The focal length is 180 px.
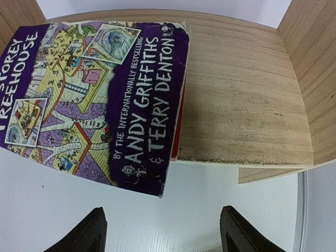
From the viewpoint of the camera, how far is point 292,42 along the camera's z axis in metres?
0.173

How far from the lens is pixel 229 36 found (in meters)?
0.193

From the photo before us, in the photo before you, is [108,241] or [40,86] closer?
[40,86]

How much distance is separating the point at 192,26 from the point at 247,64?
8.1 cm

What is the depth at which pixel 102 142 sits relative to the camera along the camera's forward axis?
107 millimetres

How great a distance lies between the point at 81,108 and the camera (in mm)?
115

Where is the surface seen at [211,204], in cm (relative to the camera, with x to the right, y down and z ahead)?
(9.2, 15.2, 32.3)

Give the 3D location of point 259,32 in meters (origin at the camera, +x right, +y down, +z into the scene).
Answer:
(0.129, -0.127, 0.199)

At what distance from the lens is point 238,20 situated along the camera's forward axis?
0.208 m

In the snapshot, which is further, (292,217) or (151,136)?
(292,217)

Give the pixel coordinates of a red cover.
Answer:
[177,137]

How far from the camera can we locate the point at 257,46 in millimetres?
188

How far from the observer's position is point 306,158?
0.137m

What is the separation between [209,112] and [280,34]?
0.181m

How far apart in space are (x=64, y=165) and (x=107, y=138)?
34 mm

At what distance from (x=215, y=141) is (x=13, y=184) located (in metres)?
0.476

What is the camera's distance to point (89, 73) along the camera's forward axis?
0.405 feet

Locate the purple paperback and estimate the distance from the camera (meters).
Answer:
[94, 95], 0.118 meters

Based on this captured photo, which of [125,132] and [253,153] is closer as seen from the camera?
[125,132]
